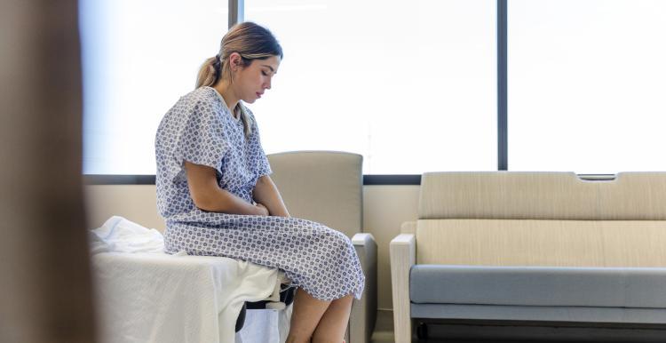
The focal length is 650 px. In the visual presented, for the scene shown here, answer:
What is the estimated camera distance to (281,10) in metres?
3.95

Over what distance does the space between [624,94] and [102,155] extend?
12.2ft

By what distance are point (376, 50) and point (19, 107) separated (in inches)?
142

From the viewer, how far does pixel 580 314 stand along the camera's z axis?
2.73 metres

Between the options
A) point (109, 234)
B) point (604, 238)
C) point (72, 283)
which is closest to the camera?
point (72, 283)

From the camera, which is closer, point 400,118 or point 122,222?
point 122,222

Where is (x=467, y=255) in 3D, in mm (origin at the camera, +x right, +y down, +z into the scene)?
(687, 429, 3328)

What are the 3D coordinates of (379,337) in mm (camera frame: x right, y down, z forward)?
(239, 850, 3342)

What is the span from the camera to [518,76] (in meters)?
3.72

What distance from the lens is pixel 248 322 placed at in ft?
6.64

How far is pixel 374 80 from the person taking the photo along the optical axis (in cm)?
385

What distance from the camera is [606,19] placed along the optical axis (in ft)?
11.8

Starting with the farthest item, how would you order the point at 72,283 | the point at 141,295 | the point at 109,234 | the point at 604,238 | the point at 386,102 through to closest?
the point at 386,102
the point at 604,238
the point at 141,295
the point at 109,234
the point at 72,283

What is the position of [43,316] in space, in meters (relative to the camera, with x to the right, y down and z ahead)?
(-0.15, 0.07, 0.33)

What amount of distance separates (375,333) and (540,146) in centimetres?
142

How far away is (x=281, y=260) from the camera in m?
1.80

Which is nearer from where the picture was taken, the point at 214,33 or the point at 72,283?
the point at 72,283

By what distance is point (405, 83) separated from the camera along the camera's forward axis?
150 inches

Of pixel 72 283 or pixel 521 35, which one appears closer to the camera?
pixel 72 283

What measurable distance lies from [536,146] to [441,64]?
0.72 metres

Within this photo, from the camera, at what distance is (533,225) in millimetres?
3332

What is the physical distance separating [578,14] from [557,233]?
126 centimetres

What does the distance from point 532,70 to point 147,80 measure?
2.23 m
